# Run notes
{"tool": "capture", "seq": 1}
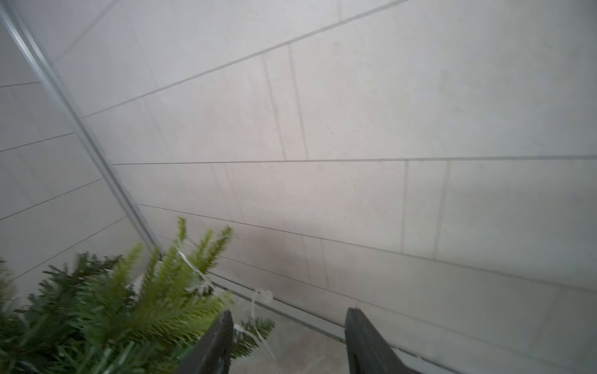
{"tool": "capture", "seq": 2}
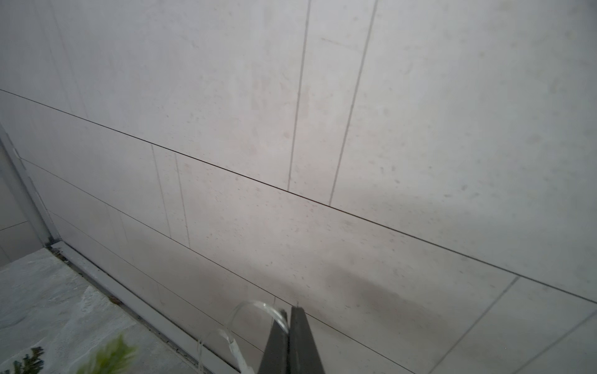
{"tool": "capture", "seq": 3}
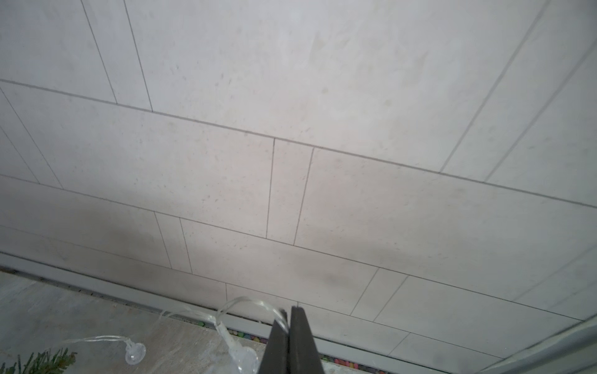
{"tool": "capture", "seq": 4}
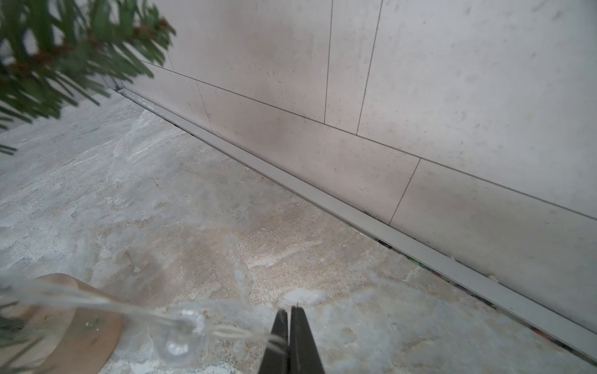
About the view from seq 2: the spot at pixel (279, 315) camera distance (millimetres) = 92
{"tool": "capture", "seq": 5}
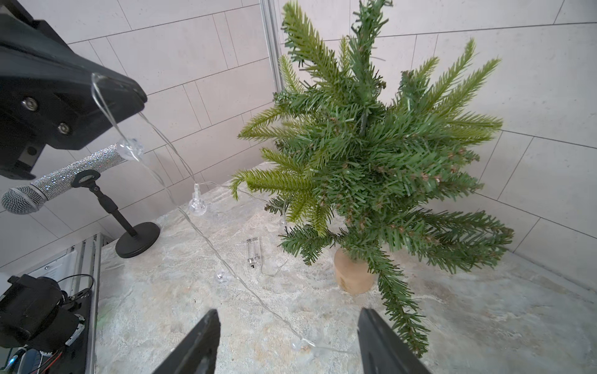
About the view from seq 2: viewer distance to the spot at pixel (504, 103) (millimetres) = 103
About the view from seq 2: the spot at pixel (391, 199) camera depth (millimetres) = 143
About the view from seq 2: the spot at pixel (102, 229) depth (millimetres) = 386
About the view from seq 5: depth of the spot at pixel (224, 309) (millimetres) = 419
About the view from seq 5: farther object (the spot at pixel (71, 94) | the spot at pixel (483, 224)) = spot at pixel (483, 224)
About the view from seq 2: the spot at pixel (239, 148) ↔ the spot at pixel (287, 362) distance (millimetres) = 152
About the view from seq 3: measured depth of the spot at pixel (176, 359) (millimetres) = 327
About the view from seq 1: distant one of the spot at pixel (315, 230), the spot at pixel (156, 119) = spot at pixel (156, 119)
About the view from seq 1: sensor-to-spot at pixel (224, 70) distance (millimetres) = 286
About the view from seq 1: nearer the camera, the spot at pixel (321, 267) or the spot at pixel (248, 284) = spot at pixel (321, 267)
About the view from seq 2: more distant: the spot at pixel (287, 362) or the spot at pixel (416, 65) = spot at pixel (416, 65)
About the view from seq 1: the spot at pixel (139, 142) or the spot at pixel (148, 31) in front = spot at pixel (148, 31)
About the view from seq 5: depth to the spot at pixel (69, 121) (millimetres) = 155
